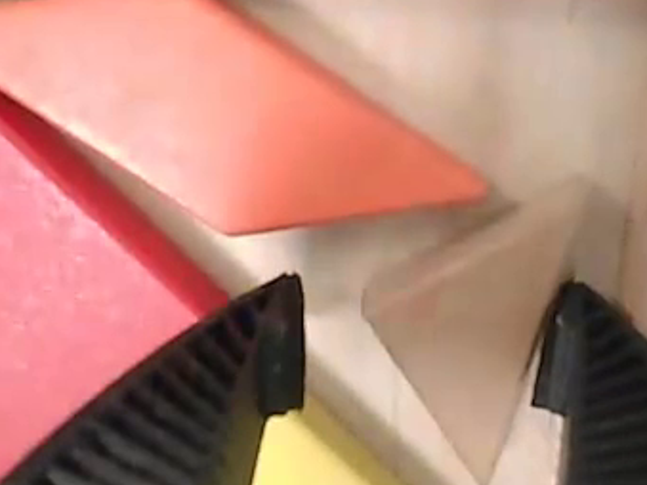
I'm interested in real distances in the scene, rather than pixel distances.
Measured point to point, point (485, 354) and point (41, 314) are 6 cm apart.
In this image, the depth of point (300, 422) is roughly 13 cm.
In this image, the depth of point (485, 354) is roughly 13 cm.
Relative to the camera, point (256, 350) sits at a depth of 11 cm.
The estimated distance from point (300, 422) to point (344, 182) is 4 cm.
